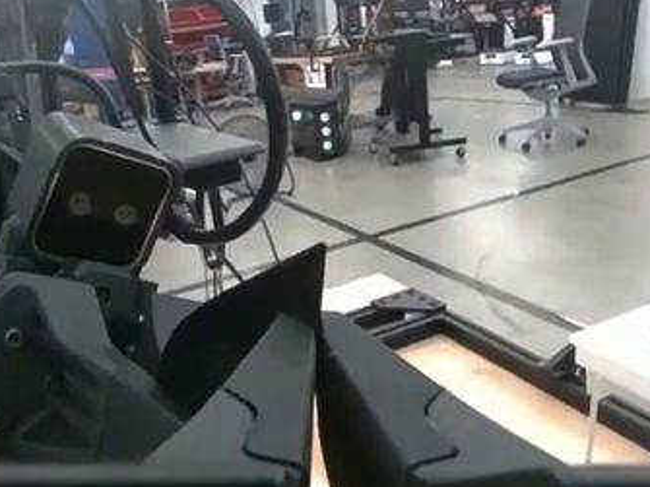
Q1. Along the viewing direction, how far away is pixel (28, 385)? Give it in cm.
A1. 17.6 cm.

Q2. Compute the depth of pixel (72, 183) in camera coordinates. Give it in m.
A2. 0.213 m.

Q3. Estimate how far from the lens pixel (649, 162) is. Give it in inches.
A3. 168.1 in.

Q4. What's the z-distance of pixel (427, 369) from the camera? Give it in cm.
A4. 64.4 cm.

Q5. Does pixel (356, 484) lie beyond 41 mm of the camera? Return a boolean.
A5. True

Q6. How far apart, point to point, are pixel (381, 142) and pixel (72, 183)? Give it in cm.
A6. 488.2 cm.

